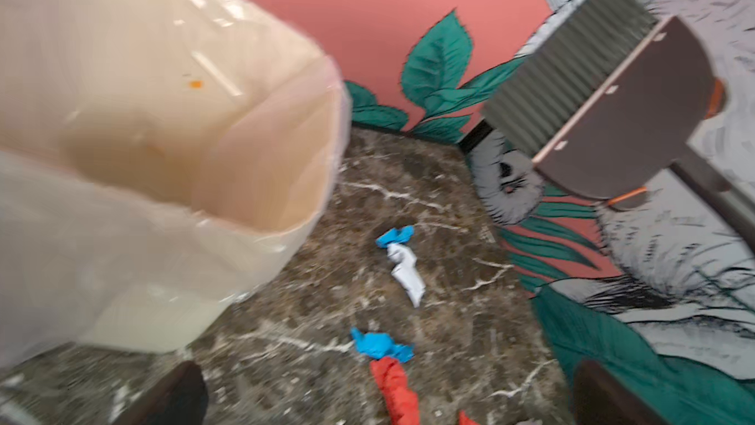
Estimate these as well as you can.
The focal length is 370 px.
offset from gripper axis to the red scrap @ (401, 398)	right: 24 mm and down: 367 mm
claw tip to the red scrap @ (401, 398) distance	437 mm
